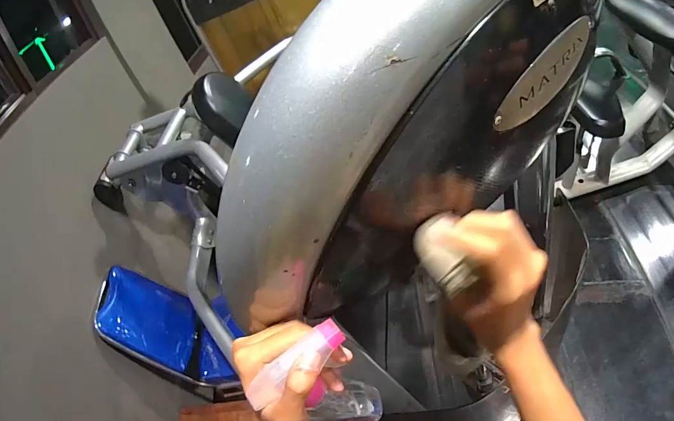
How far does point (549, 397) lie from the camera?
11.21 inches

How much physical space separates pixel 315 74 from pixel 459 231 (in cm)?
14.3

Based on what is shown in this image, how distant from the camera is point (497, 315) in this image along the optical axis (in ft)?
0.899

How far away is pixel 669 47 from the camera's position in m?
0.868

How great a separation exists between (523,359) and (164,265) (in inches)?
70.40

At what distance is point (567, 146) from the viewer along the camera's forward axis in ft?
2.391

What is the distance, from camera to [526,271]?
10.17 inches

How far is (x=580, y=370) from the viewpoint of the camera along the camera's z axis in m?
1.149

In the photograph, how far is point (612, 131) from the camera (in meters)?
1.146

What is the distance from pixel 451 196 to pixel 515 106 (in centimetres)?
8.5

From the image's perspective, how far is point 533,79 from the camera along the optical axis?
0.794 ft

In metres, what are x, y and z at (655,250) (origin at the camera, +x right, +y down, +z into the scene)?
(1.376, 0.192, 1.264)

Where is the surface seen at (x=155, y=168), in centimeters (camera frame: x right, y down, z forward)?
(-66.2, -14.3, 128.7)

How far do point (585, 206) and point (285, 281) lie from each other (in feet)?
5.835

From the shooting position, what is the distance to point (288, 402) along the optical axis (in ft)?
0.770

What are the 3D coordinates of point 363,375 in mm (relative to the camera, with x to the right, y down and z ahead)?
(50, 368, 807)
